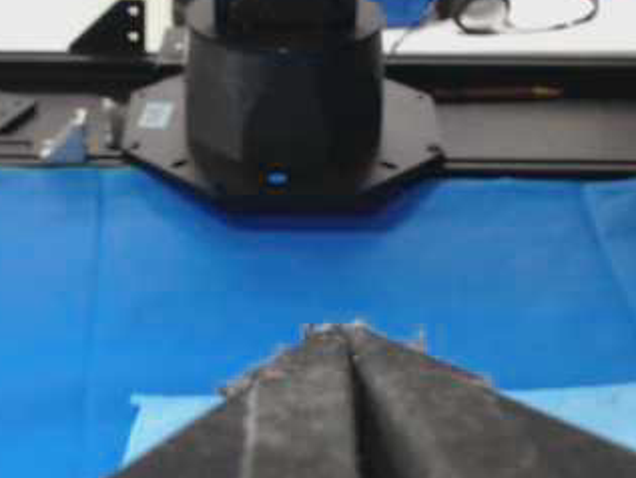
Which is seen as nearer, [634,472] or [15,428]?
[634,472]

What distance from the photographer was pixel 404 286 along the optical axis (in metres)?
0.610

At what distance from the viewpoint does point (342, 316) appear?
1.922ft

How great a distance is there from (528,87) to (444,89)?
0.051 m

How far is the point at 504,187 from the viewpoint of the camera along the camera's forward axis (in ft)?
2.281

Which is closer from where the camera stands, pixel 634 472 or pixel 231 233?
pixel 634 472

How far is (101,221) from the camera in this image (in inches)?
25.91

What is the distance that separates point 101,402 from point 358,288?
0.139 metres

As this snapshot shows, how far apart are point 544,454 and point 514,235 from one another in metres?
0.553

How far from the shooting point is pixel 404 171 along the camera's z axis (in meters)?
0.674

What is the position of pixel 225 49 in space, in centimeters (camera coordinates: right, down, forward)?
(-4.5, -9.2, 63.8)

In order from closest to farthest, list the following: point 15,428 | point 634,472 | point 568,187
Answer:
point 634,472, point 15,428, point 568,187

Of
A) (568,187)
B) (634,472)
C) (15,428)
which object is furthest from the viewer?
(568,187)

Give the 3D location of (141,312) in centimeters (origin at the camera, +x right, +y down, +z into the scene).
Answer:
(-8.0, 3.3, 58.7)

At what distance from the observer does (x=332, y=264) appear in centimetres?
62.4

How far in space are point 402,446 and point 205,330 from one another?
1.507ft

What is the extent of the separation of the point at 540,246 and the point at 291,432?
547 mm

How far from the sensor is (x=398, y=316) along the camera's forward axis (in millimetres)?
587

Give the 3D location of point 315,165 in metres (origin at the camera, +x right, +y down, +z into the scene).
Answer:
(-0.001, -0.037, 0.667)

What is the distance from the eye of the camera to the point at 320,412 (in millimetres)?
115

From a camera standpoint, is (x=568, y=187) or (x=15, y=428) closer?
(x=15, y=428)

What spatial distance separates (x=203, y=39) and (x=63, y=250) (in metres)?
0.125

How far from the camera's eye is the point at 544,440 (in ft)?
0.355
